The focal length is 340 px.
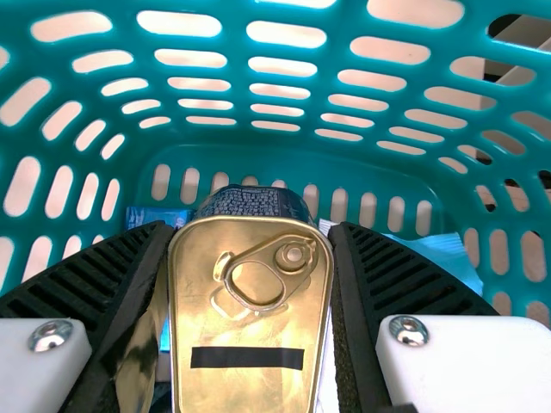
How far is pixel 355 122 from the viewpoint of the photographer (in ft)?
0.538

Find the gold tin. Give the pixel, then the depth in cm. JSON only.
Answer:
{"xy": [250, 344], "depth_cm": 11.3}

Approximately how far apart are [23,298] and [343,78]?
123mm

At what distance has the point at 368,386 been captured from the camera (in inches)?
2.44

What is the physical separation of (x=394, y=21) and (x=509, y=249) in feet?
0.414

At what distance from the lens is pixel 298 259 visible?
0.109 m

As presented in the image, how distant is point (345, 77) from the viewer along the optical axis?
0.427ft

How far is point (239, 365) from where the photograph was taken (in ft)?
0.372

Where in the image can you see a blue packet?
(156, 217)

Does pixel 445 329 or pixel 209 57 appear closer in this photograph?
pixel 445 329

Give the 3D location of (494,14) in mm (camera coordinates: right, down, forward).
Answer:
(58, -49, 88)

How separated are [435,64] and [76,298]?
0.126 meters

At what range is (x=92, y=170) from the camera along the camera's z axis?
0.527ft

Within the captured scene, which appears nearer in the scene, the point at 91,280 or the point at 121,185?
the point at 91,280

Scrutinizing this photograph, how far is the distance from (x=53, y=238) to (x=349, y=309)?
128mm

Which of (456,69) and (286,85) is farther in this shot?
(286,85)

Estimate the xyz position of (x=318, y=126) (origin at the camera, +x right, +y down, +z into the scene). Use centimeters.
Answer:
(2.2, -3.9, 17.2)

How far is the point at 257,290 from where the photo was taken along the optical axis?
11.0 cm

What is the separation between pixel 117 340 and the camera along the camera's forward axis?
7.2cm
